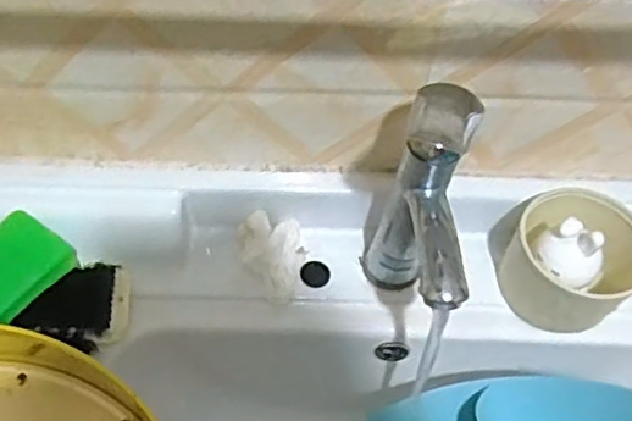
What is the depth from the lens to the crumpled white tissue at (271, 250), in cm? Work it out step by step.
Edges: (267, 212), (267, 295)
Actual size parallel to the image plane ~ 6.8 cm
Size in the image = 295 - 212 = 83 px
Focal length ~ 700 px
Depth = focal length * actual size / size in the image = 700 * 6.8 / 83 = 57.3 cm
